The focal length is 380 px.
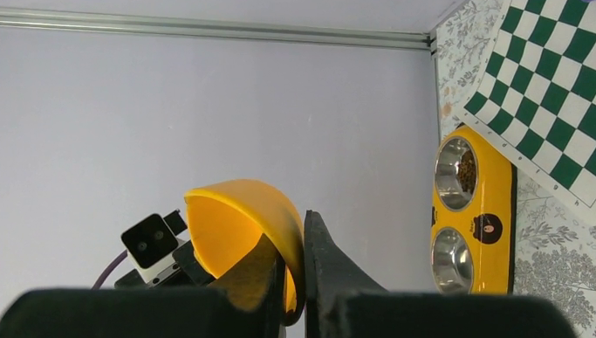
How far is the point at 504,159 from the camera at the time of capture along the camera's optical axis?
0.61 metres

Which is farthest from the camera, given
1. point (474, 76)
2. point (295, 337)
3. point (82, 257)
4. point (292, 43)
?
point (292, 43)

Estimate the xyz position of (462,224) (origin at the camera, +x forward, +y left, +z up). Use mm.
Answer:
(668, -292, -98)

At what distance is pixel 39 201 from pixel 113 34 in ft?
1.24

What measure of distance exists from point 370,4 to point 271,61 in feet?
0.80

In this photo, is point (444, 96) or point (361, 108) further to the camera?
point (361, 108)

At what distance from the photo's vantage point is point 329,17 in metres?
0.81

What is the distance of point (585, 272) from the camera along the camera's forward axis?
1.577 feet

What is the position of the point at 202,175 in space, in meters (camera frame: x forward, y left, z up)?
(0.817, 0.207, -0.013)

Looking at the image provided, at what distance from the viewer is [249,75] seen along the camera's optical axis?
0.85 m

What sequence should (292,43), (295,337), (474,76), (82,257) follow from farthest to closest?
(292,43) → (82,257) → (474,76) → (295,337)

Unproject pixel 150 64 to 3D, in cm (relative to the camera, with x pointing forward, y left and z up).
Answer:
(81.7, 31.9, 22.6)

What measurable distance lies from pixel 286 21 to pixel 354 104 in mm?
241

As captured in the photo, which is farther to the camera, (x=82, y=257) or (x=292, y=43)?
(x=292, y=43)

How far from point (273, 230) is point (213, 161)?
0.74 m

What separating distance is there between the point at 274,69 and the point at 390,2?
0.28m

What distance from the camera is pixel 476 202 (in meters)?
0.64

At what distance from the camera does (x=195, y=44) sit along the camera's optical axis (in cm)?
83.7

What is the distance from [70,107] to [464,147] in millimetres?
791

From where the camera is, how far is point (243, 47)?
0.86 metres

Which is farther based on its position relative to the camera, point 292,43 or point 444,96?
point 292,43

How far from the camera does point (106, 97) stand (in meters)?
0.80

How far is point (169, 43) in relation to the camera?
82.8 centimetres
